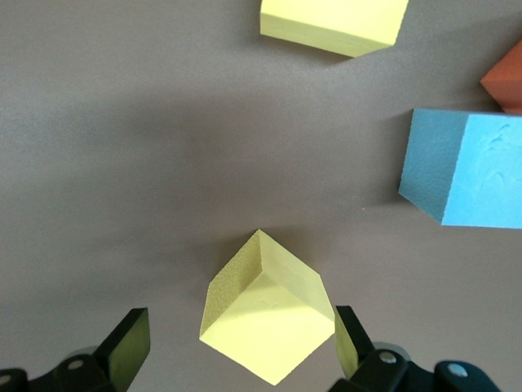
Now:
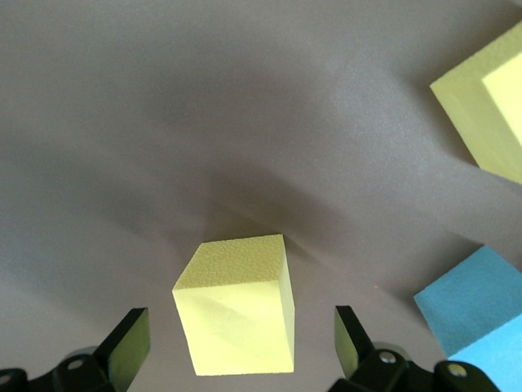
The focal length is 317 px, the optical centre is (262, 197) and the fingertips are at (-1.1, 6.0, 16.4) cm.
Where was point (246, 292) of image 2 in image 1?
[250, 298]
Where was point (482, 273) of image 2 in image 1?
[424, 135]
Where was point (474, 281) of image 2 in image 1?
[423, 145]
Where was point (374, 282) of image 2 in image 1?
[360, 206]
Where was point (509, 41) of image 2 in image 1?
out of view
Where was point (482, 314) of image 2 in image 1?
[441, 168]
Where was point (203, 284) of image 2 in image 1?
[217, 316]
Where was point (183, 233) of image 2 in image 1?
[195, 286]
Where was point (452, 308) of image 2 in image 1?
[423, 180]
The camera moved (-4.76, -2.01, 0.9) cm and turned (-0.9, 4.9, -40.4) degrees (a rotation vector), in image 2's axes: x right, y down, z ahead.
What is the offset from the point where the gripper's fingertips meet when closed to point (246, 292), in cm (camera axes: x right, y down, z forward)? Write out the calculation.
Same point in image 1: (250, 298)
Lens distortion: small
Corrected for the turn = (250, 298) rotated by (0.9, -4.9, 40.4) degrees = (163, 253)
Shift in x = 163 − 246 = -83 px
Pixels from centre = 163 − 262 = -99 px
Depth = (focal length × move right − pixels from centre × move ahead) ÷ shift = (317 × (-4.76) − (-99) × 0.9) ÷ (-83) = (-1508.92 − (-89.1)) ÷ (-83) = -1419.82 ÷ (-83) = 17.1 cm
Right of the camera = (x − centre x) × depth ÷ focal length = (246 − 262) × 17.1 ÷ 317 = -0.9 cm
Down from the camera = (y − centre y) × depth ÷ focal length = (292 − 197) × 17.1 ÷ 317 = 5.1 cm
Offset = (right, down, depth) − fingertips = (-0.9, 5.1, 17.1) − (-1.1, 6.0, 16.4) = (0.2, -0.9, 0.7) cm
If I closed now, would that point be between the fingertips? maybe
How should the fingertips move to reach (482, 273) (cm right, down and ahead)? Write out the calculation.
Same point in image 1: (424, 135)
Lens distortion: small
Corrected for the turn = (424, 135) rotated by (0.9, -4.9, 40.4) degrees = (396, 239)
Shift in x = 396 − 482 = -86 px
Pixels from centre = 396 − 262 = 134 px
Depth = (focal length × move right − pixels from centre × move ahead) ÷ shift = (317 × (-4.76) − 134 × 0.9) ÷ (-86) = (-1508.92 − 120.6) ÷ (-86) = -1629.52 ÷ (-86) = 18.9 cm
Right of the camera ≈ 13.2 cm
Down from the camera ≈ 4.7 cm
Offset = (right, down, depth) − fingertips = (13.2, 4.7, 18.9) − (-1.1, 6.0, 16.4) = (14.3, -1.3, 2.5) cm
If I closed now, would that point be between the fingertips? no
